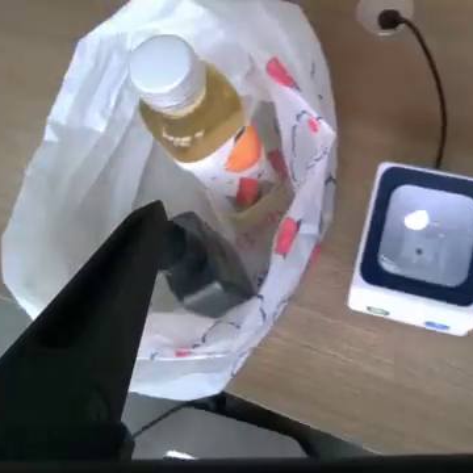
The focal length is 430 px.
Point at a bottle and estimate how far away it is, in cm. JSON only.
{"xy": [196, 118], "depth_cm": 27.2}
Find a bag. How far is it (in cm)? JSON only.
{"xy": [99, 171], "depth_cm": 42.1}
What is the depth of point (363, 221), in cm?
39.1
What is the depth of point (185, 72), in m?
0.246
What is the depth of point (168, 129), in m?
0.265
